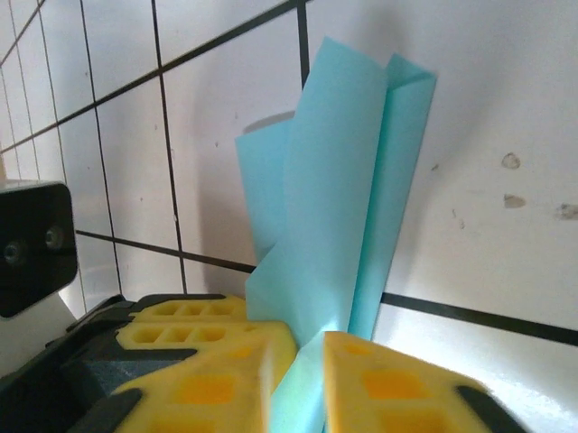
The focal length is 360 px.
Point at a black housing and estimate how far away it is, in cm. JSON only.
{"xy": [32, 244], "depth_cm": 12.8}
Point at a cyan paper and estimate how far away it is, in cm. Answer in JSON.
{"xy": [334, 180], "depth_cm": 10.3}
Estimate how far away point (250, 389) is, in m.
0.064
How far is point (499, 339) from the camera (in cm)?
9.3
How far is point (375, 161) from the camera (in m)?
0.107
